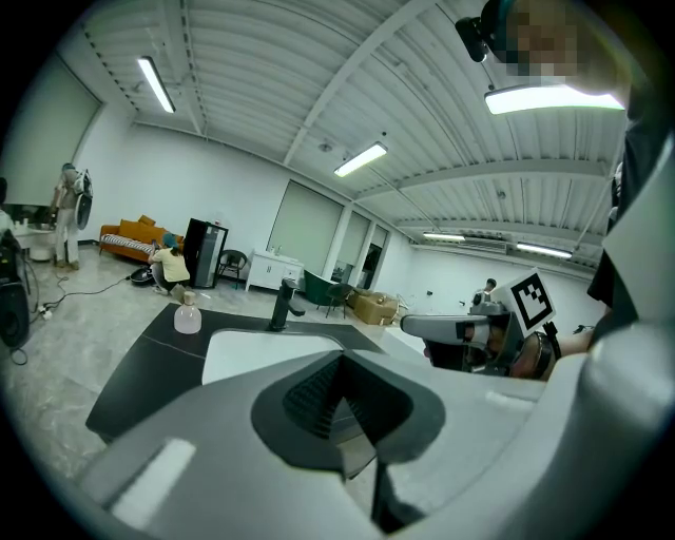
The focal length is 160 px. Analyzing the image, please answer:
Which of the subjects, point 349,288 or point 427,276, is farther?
point 427,276

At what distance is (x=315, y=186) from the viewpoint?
347.8cm

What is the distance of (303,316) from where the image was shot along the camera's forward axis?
2546 mm

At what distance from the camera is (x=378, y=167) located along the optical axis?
246.0 centimetres

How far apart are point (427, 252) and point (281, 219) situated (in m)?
4.516

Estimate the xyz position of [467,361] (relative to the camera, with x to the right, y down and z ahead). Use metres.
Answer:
(0.172, 0.121, 0.161)

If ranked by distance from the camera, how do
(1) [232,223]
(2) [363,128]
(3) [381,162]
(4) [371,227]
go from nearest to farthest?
1. (2) [363,128]
2. (3) [381,162]
3. (1) [232,223]
4. (4) [371,227]

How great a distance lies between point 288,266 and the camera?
10.070 ft

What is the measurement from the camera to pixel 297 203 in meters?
3.421

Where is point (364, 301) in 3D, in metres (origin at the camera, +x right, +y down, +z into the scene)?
(0.575, 0.695, 3.559)

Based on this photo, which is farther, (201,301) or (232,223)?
(232,223)

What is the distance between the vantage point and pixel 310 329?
0.623m

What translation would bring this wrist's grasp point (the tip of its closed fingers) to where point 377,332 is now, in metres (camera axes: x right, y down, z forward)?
(0.722, 1.145, 2.798)

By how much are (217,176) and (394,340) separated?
400.0 cm

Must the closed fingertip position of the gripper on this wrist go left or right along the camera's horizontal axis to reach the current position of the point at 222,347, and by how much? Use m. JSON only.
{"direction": "left", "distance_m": 0.316}

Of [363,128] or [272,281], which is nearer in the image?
[363,128]

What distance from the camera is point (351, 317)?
332.6 centimetres

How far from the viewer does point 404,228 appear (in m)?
4.399

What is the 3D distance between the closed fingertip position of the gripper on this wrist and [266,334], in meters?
0.482

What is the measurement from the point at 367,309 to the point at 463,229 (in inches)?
113.10

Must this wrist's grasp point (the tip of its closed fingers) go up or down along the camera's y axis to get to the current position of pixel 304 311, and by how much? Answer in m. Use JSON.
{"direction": "down", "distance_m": 0.077}

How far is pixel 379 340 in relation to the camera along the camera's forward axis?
2591mm

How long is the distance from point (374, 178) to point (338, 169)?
878 mm

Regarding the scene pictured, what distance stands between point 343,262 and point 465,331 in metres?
4.296

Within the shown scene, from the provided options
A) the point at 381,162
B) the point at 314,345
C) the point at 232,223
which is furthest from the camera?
the point at 232,223

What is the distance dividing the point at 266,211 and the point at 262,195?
348 millimetres

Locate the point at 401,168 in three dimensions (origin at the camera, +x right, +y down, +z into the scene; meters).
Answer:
(1.029, -1.703, 2.273)
